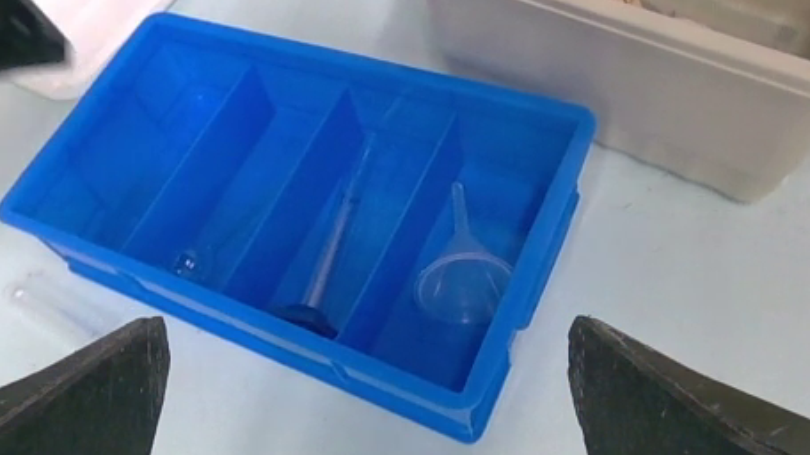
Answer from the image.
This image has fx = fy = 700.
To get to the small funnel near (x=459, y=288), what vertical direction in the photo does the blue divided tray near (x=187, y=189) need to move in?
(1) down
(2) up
(1)
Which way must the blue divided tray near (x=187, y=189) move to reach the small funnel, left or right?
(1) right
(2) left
(1)
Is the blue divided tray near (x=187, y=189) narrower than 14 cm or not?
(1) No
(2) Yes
(1)
